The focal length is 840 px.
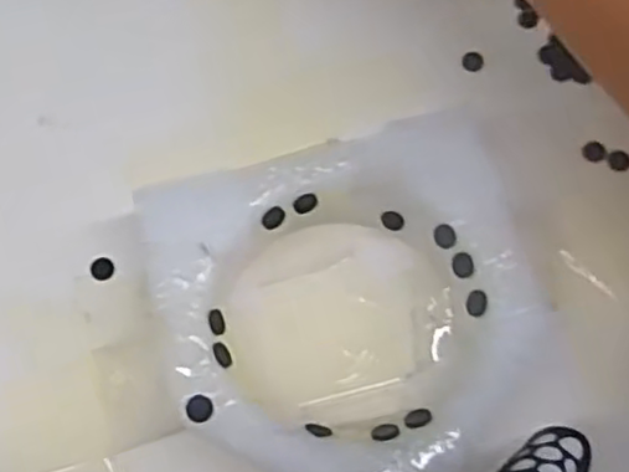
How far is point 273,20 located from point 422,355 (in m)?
0.179

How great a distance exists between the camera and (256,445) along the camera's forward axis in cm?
30.7

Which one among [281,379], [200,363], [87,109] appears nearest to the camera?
[200,363]

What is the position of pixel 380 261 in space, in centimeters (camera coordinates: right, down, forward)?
(2.8, 1.1, 36.5)

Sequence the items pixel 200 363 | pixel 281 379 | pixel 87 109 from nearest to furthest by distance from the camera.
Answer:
pixel 200 363, pixel 281 379, pixel 87 109

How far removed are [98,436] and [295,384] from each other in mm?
84

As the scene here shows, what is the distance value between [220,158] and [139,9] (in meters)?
0.088

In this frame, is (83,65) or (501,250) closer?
(501,250)

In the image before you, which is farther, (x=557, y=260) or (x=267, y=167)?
(x=557, y=260)

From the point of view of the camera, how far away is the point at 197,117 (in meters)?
0.386

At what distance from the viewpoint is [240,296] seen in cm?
34.9

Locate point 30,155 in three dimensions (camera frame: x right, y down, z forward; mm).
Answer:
(-132, -37, 377)

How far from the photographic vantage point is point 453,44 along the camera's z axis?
41.2 centimetres

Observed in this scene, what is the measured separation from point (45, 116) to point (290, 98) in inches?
4.56

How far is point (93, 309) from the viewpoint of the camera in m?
0.351

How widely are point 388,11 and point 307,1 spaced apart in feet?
0.134

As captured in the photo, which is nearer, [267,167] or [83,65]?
[267,167]

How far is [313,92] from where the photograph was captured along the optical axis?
40.2cm

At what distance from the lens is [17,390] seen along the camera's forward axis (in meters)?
0.340

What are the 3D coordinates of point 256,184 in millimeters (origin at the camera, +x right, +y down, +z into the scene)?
(-24, -21, 335)

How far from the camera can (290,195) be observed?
0.339m

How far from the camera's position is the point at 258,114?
392 millimetres

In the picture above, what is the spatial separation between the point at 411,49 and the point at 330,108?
0.051 metres
